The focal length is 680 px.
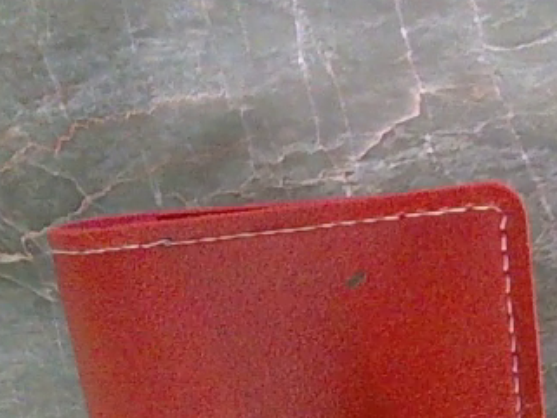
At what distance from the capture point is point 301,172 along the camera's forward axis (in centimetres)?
14.3

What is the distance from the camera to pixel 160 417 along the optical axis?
106mm

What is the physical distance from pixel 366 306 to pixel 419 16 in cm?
6.5

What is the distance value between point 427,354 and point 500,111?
0.06 meters

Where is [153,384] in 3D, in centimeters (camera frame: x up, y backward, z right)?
(-2.7, -10.5, -1.9)

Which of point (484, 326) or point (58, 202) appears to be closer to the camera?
point (484, 326)

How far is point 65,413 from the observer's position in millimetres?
164

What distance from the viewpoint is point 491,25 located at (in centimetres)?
12.9

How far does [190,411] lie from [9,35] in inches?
3.99

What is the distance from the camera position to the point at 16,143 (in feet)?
0.54

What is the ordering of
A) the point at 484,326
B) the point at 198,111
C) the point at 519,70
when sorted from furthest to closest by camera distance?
the point at 198,111
the point at 519,70
the point at 484,326

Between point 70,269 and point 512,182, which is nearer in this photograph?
point 70,269

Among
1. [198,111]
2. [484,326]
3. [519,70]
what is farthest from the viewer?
[198,111]

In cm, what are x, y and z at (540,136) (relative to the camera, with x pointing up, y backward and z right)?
(1.4, -12.7, 5.1)

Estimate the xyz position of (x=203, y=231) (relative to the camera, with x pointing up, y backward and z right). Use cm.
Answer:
(-0.3, -10.1, -1.0)

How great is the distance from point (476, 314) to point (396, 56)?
61mm

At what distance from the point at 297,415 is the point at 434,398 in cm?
2.1

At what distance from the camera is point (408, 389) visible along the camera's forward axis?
0.10 metres

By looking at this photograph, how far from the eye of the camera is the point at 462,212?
0.316 ft

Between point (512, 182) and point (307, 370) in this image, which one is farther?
point (512, 182)

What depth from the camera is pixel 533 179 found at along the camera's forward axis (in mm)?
128

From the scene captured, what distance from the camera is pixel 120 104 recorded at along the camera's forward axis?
0.509 ft

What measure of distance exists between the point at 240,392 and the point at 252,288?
0.02 m
